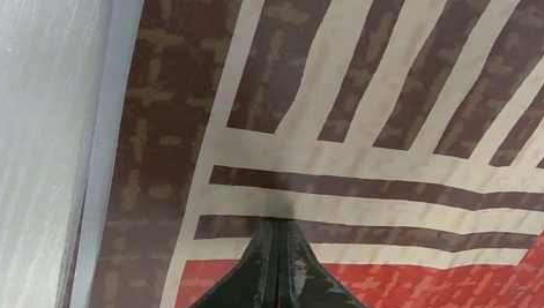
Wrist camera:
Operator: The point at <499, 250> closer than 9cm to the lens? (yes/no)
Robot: no
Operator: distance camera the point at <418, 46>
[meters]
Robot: I'd estimate 0.124m.
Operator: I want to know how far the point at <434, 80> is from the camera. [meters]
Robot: Around 0.132m.
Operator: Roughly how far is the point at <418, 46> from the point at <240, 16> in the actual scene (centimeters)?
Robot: The distance is about 4.7cm.
